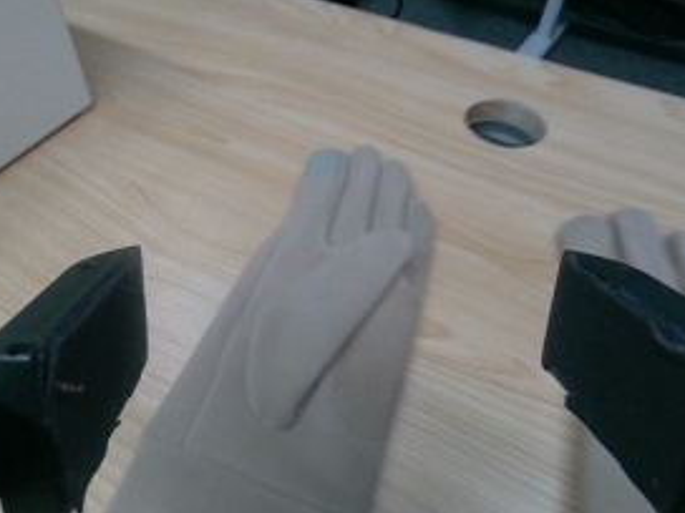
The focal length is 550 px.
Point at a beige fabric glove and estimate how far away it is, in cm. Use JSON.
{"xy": [250, 481], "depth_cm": 20.5}
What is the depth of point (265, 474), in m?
0.206
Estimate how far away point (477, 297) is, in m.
0.258
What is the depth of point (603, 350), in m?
0.080
